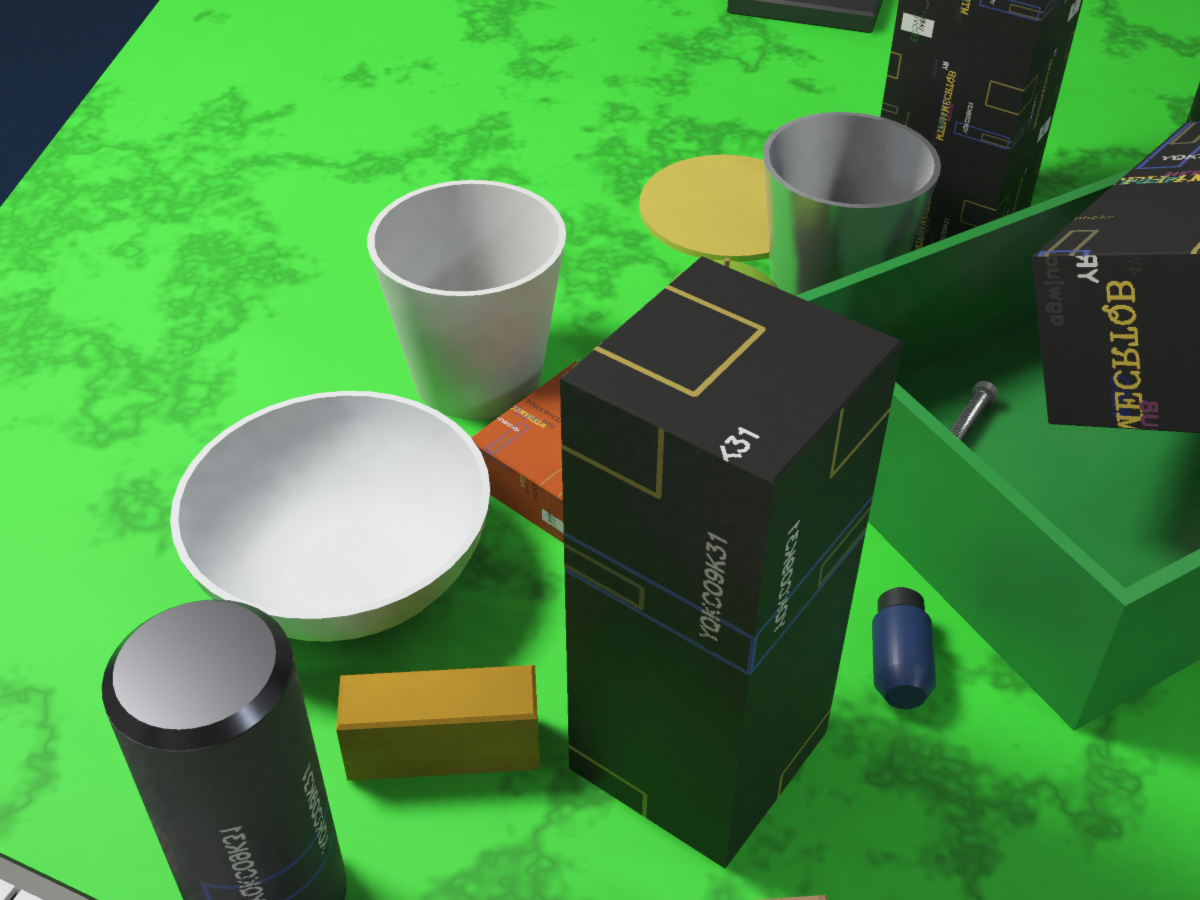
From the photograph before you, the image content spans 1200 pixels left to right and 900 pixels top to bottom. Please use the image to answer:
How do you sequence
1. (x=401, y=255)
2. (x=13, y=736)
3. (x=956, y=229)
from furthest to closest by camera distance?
(x=956, y=229), (x=401, y=255), (x=13, y=736)

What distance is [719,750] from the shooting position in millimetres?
452

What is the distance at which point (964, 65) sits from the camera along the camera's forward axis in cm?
67.4

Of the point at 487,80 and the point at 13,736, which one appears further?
the point at 487,80

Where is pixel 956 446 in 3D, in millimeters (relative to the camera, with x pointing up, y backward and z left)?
(1, -544, -138)

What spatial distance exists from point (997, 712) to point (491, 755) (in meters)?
0.20

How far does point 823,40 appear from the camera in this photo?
3.062ft

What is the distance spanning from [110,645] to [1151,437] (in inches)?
18.54

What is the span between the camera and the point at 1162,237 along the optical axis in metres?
0.53

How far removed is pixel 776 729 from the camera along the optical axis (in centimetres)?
47.1

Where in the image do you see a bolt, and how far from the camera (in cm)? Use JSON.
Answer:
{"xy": [975, 408], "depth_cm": 65.2}

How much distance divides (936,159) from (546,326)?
20.3cm

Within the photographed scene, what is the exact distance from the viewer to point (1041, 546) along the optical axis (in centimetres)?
51.6

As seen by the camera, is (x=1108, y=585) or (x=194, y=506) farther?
(x=194, y=506)

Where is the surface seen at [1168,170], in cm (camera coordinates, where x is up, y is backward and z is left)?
(12.2, -61.0, -24.8)

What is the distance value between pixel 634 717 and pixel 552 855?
0.07m

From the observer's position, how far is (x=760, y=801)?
19.52 inches

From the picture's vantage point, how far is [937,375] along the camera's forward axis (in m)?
0.68
